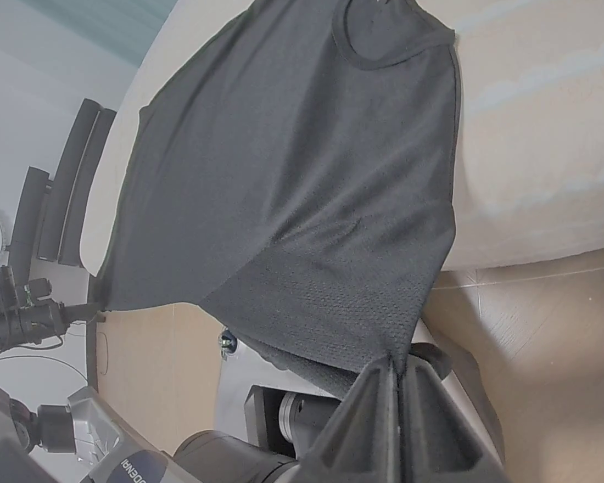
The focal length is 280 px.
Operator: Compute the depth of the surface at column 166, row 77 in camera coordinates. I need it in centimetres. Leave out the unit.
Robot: 59.8
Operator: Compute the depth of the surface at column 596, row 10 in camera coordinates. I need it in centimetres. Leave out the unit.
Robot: 8.1
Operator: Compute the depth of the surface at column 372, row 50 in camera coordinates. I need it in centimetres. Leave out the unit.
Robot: 19.8
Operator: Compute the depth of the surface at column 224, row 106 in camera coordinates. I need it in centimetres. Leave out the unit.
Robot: 33.8
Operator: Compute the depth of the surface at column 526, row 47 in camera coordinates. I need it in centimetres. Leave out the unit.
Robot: 11.7
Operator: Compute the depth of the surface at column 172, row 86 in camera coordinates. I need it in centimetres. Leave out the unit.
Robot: 50.5
